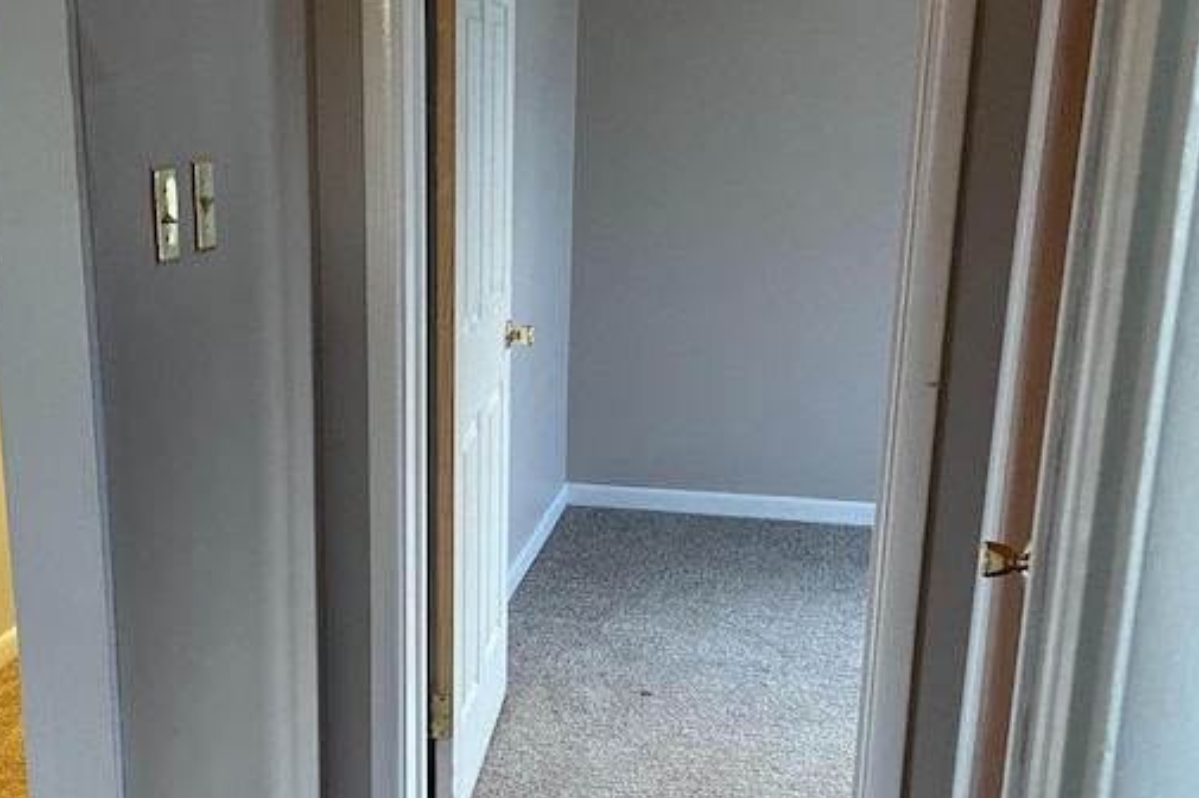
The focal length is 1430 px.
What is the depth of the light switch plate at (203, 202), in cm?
197.1
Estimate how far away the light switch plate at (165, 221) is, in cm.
186.3
